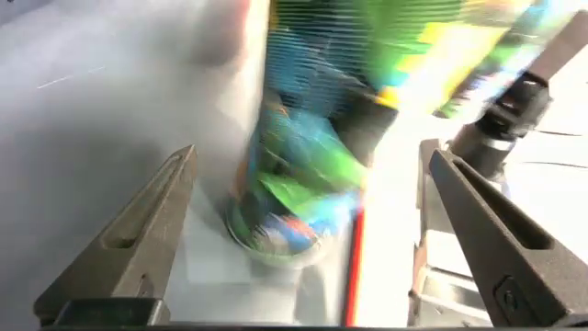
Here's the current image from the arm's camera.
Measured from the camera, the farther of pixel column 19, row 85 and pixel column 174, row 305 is pixel column 19, row 85.
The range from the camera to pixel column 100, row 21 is 25.8 cm.
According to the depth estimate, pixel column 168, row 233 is 9.7 cm from the camera.
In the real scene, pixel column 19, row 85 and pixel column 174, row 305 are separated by 18.4 cm, point to point.
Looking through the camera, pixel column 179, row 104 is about 22.4 cm away.
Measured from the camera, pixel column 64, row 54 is 22.5 cm away.
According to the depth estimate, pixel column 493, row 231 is 8.5 cm from the camera.
